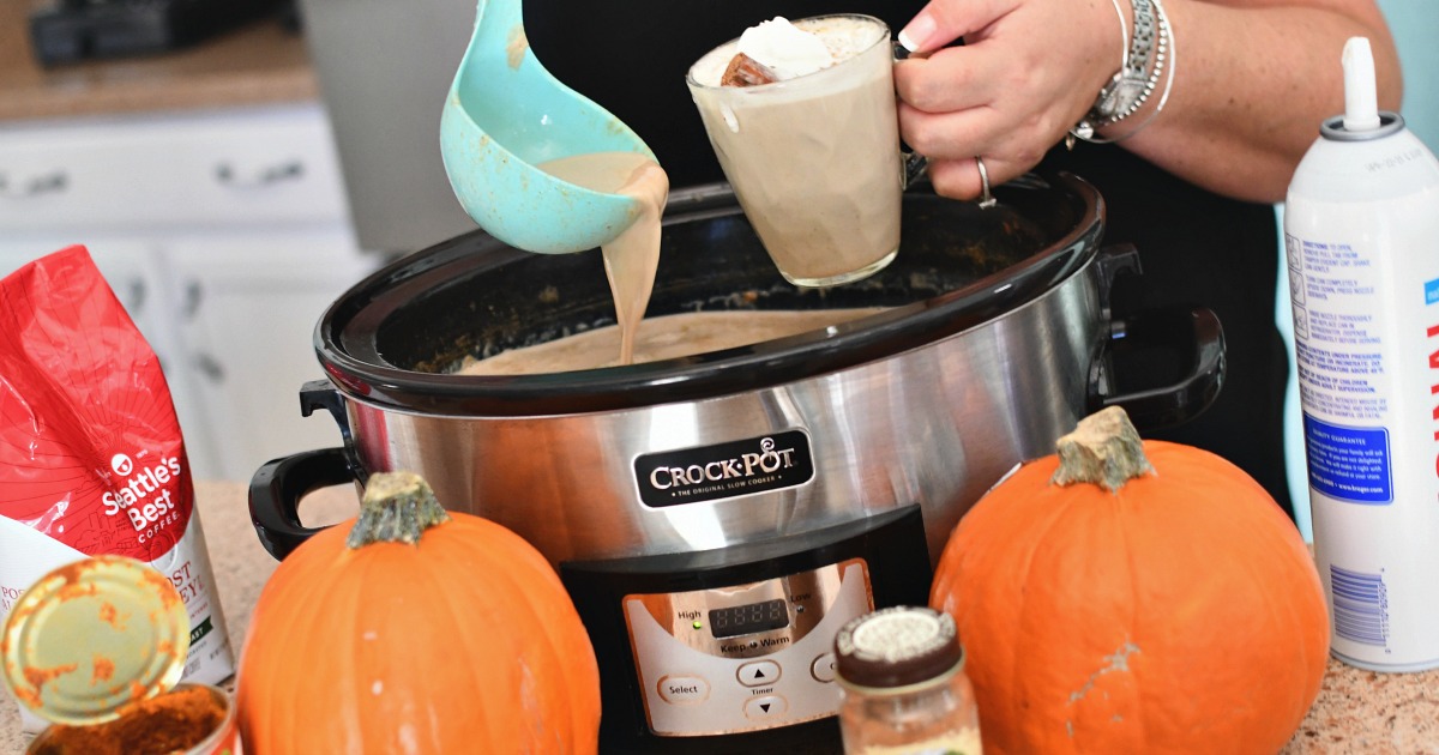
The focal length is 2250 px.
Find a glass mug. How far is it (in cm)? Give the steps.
Location: (814, 156)
Endpoints: (794, 23), (843, 282)
Span in pixels = √((843 - 794)² + (282 - 23)²) = 264 px
Real span ≈ 12.2 cm
Depth = focal length · real span / span in pixels = 2250 · 12.2 / 264 = 104.0 cm
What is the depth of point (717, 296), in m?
1.241
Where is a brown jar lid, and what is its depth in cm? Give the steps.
Location: (897, 647)
Endpoints: (835, 656), (958, 639)
Span in pixels = √((958 - 835)² + (656 - 639)²) = 124 px
Real span ≈ 4.6 cm
Depth = focal length · real span / span in pixels = 2250 · 4.6 / 124 = 83.5 cm
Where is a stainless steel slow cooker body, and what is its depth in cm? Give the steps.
Location: (741, 405)
Endpoints: (259, 477), (1216, 326)
Span in pixels = √((1216 - 259)² + (477 - 326)²) = 969 px
Real span ≈ 41.5 cm
Depth = focal length · real span / span in pixels = 2250 · 41.5 / 969 = 96.4 cm
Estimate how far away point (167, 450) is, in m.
1.037
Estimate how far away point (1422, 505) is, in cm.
94.7
